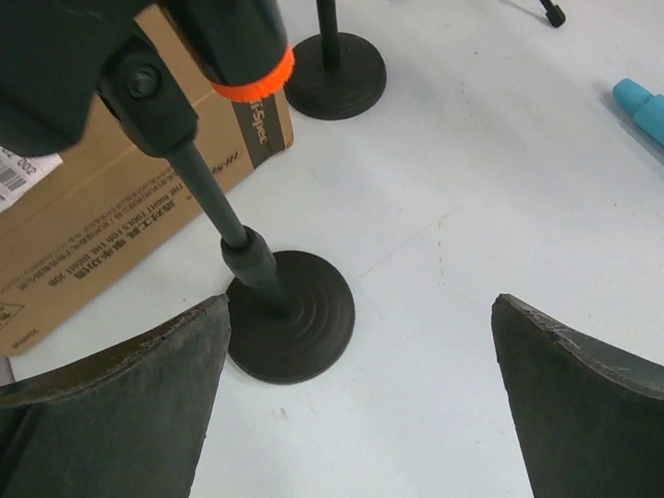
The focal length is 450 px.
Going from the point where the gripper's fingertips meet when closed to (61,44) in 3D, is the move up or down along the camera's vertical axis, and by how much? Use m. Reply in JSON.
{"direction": "up", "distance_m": 0.061}

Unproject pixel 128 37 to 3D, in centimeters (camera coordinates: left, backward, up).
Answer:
(5.1, -11.4, 5.3)

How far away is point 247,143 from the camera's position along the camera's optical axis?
38.8 cm

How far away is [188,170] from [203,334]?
68 mm

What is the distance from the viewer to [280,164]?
1.428 feet

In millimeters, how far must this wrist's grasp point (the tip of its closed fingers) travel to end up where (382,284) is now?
231

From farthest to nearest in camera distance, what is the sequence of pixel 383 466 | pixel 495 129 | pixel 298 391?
pixel 495 129
pixel 298 391
pixel 383 466

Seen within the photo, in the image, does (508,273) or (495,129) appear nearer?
(508,273)

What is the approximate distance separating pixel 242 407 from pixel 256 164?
8.46 inches

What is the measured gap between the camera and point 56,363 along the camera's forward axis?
37.5 cm

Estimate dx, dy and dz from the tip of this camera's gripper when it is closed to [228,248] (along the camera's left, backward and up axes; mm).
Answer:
(62, -84, 20)

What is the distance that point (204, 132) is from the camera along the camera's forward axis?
1.107 feet

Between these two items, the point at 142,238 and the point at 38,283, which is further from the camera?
the point at 142,238

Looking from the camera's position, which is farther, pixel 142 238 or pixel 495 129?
pixel 495 129

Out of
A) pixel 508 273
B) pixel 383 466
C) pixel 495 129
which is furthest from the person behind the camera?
pixel 495 129

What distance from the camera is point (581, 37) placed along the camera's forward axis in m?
0.470

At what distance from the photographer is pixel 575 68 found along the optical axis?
1.488ft

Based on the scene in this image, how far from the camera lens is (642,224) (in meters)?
0.377

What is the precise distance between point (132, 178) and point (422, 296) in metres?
0.237

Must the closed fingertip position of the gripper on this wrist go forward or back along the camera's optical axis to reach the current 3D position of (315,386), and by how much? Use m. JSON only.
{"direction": "forward", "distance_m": 0.200}

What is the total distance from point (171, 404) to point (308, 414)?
0.250 m

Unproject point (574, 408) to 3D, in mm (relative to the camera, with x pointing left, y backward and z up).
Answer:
(-50, -88, -33)

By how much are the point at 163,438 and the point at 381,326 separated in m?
0.271

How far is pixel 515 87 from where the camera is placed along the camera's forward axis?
449 mm

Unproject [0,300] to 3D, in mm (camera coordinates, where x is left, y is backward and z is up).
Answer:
(221, -313, -34)

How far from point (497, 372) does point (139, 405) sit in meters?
0.305

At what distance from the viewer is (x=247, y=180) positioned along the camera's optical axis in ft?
1.415
